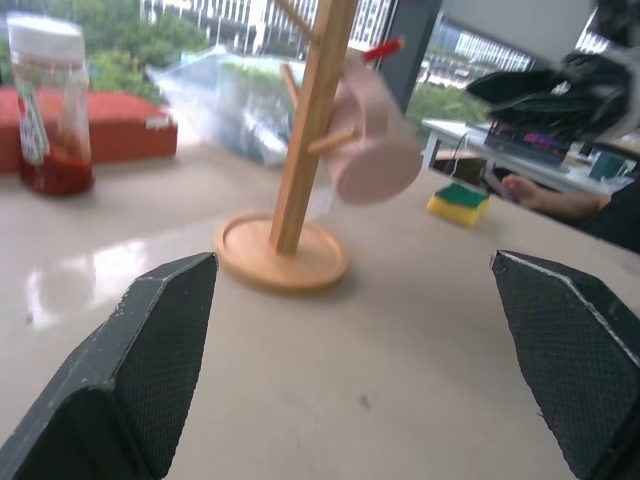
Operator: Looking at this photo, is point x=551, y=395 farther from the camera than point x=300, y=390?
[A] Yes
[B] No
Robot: [B] No
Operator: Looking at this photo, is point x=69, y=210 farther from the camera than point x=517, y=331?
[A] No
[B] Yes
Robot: [B] Yes
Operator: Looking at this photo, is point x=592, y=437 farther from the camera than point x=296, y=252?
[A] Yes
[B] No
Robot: [B] No
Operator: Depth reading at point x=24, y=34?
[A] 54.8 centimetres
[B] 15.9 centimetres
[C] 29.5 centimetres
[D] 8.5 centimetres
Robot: [C] 29.5 centimetres
